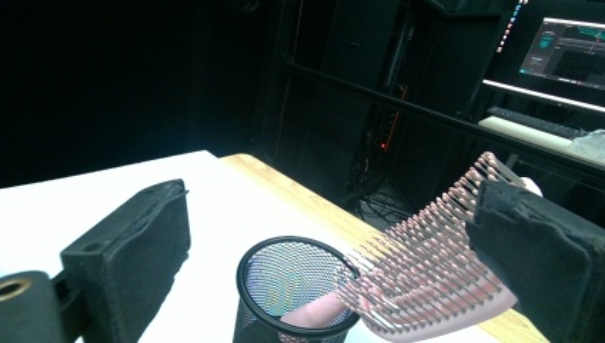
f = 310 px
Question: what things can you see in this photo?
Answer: pink hairbrush, black mesh cup, table, monitor, keyboard, cables, gripper fingers

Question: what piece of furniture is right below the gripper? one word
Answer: table

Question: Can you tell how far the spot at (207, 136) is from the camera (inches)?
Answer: 54

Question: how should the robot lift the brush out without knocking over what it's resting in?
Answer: grip it firmly and lift slowly upward

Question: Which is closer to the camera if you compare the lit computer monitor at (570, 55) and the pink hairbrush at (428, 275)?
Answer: pink hairbrush

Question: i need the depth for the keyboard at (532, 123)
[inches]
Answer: 46

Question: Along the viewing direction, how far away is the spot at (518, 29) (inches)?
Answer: 49

